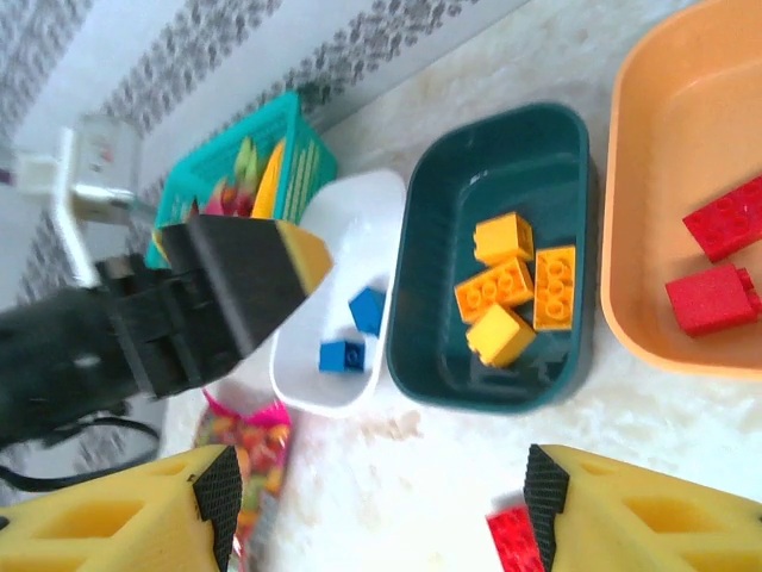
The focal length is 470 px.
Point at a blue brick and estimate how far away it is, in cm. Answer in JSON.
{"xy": [366, 309], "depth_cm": 48.1}
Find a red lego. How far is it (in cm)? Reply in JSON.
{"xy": [716, 298], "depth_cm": 28.1}
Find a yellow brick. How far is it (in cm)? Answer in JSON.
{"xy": [501, 334], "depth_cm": 37.1}
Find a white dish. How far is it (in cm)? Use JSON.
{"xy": [355, 211], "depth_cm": 55.5}
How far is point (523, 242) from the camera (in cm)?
39.2
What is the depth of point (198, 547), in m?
0.074
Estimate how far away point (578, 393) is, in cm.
35.3
